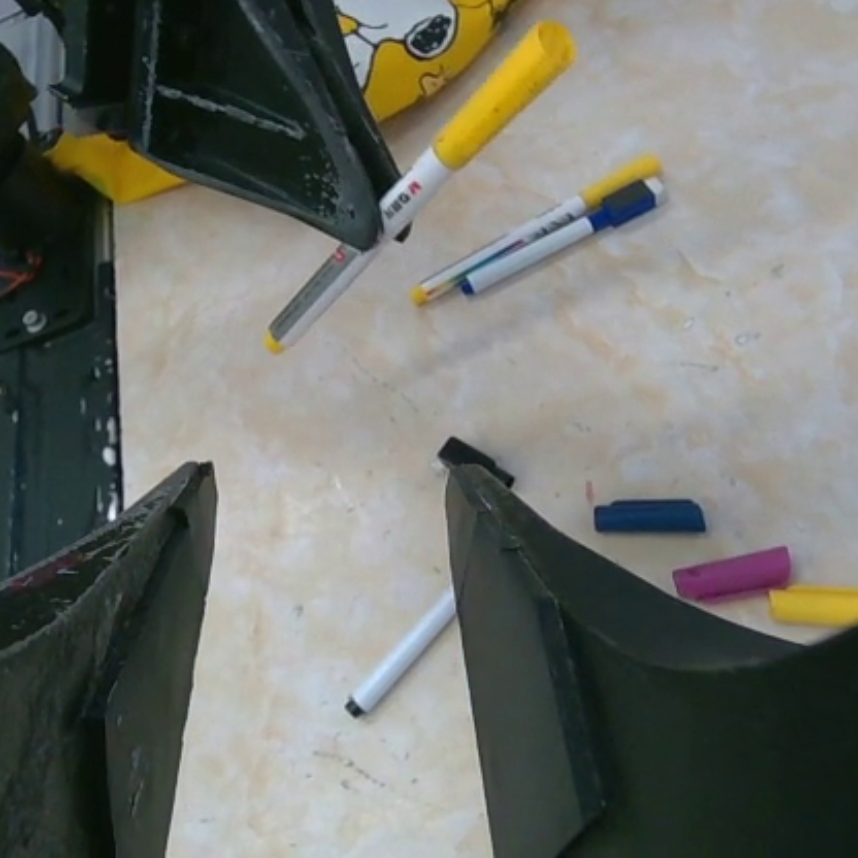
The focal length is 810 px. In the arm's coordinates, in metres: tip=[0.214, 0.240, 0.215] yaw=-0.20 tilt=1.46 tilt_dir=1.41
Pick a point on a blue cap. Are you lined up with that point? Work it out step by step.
Blue cap: at (623, 516)
Going straight down, the gripper lands at: (501, 696)
Error right in the picture ≈ 0.058 m
Error up in the picture ≈ 0.062 m
Picture right, in the arm's axes = (cos(yaw), sin(yaw)) = (cos(-0.20), sin(-0.20)) = (0.980, -0.199)
Picture up, in the arm's axes = (-sin(yaw), cos(yaw)) = (0.199, 0.980)
Move = error right × picture right + error up × picture up = 0.058 × (0.980, -0.199) + 0.062 × (0.199, 0.980) = (0.069, 0.049) m
Target = tip + move = (0.214, 0.240) + (0.069, 0.049) = (0.283, 0.289) m
Distance to move = √(0.069² + 0.049²) = 0.085 m
Lined up (within 0.02 m)? 0.085 ≥ 0.02, so no
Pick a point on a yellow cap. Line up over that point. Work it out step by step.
Yellow cap: at (797, 605)
Going straight down, the gripper lands at: (501, 696)
Error right in the picture ≈ 0.110 m
Error up in the picture ≈ 0.021 m
Picture right, in the arm's axes = (cos(yaw), sin(yaw)) = (cos(-0.20), sin(-0.20)) = (0.980, -0.199)
Picture up, in the arm's axes = (-sin(yaw), cos(yaw)) = (0.199, 0.980)
Move = error right × picture right + error up × picture up = 0.110 × (0.980, -0.199) + 0.021 × (0.199, 0.980) = (0.112, -0.001) m
Target = tip + move = (0.214, 0.240) + (0.112, -0.001) = (0.326, 0.239) m
Distance to move = √(0.112² + (-0.001)²) = 0.112 m
Lined up to begin with (within 0.02 m)? 0.112 ≥ 0.02, so no
